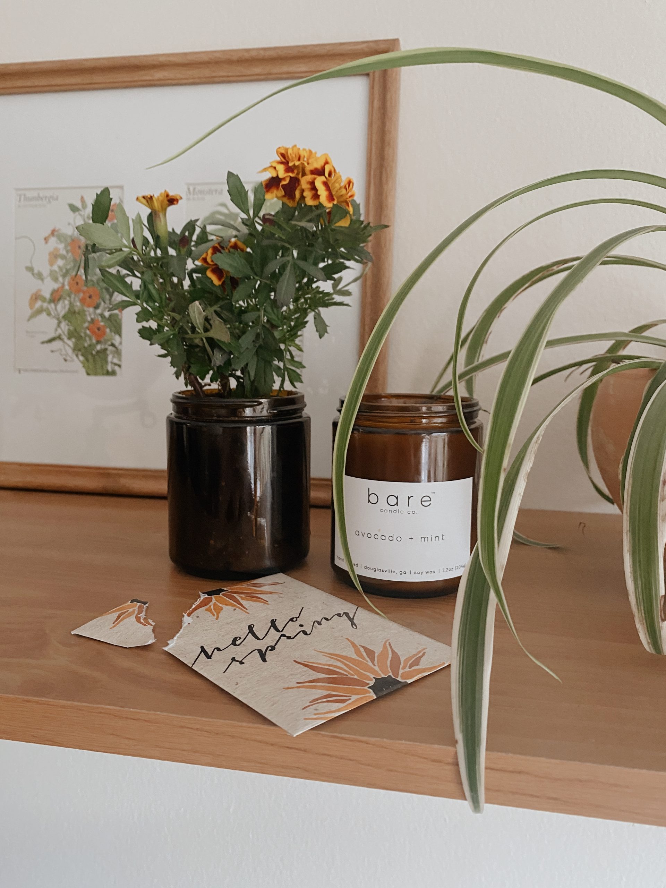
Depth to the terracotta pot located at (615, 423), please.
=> 52.0 centimeters.
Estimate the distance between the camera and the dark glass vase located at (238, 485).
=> 50.8 centimeters.
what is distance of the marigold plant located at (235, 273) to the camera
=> 48.7 centimeters.
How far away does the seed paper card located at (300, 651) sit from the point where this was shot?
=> 43.3 centimeters.
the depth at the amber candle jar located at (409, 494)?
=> 47.9 centimeters.
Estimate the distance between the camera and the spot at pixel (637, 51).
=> 61.5 centimeters.
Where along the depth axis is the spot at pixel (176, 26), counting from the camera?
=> 67.7 centimeters.
